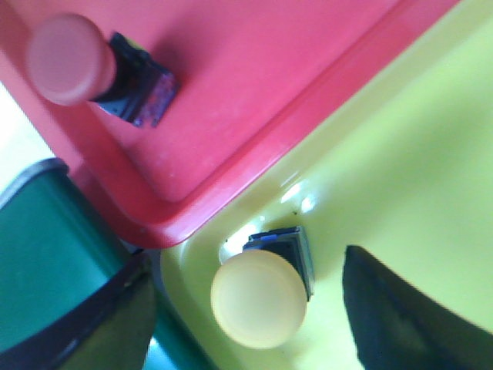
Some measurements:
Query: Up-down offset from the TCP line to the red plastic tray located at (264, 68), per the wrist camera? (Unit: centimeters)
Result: up 5.2 centimeters
